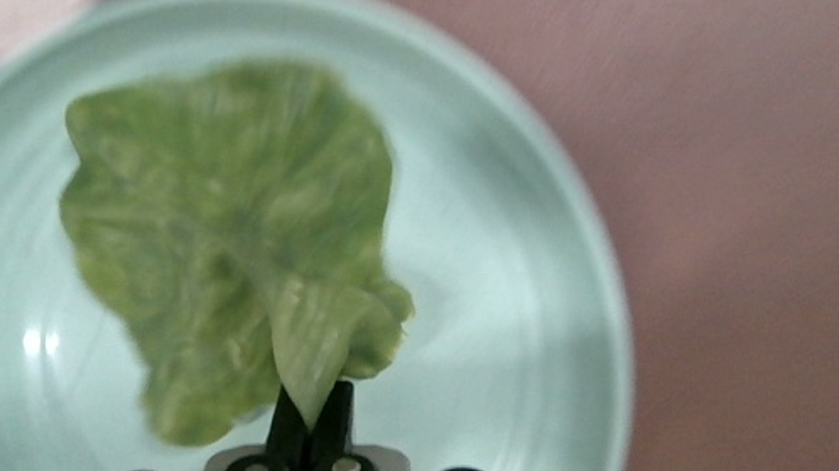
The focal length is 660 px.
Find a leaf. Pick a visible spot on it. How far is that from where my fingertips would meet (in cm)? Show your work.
Where the fingertips would meet: pixel (317, 412), depth ~ 16.4 cm
Leaf: pixel (223, 205), depth ~ 17.0 cm
Ahead = object depth - fingertip depth = 17.0 - 16.4 = 0.6 cm
Right of the fingertips ~ -2.5 cm
Down from the fingertips ~ -5.2 cm
Total distance = sqrt(ahead**2 + right**2 + down**2) = sqrt(0.6**2 + (-2.5)**2 + (-5.2)**2) = 5.8 cm
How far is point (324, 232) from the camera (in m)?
0.171
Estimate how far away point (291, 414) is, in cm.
14.1
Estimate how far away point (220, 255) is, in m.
0.169
